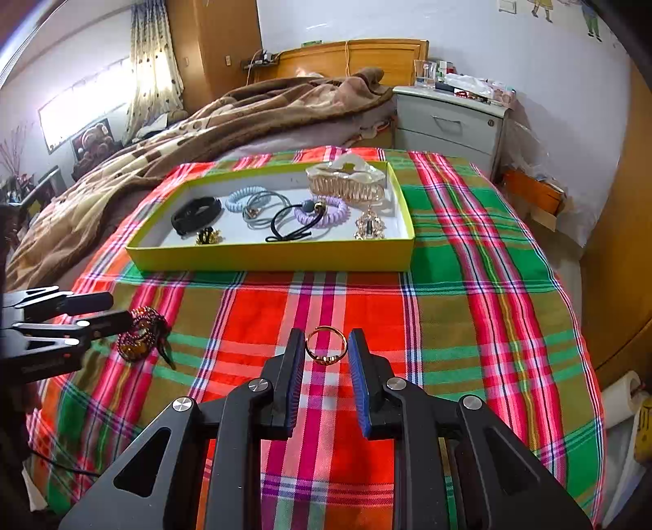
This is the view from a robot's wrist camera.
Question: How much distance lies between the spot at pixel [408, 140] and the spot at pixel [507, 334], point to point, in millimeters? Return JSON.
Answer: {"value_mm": 866}

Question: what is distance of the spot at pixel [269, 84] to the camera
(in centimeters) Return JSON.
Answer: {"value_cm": 111.0}

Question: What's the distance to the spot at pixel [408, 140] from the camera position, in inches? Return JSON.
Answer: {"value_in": 31.4}

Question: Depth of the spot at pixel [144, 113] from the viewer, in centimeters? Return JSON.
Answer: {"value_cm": 155.5}

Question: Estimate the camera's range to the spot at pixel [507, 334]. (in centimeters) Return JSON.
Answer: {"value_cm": 14.5}

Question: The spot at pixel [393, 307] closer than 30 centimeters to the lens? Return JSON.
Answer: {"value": true}

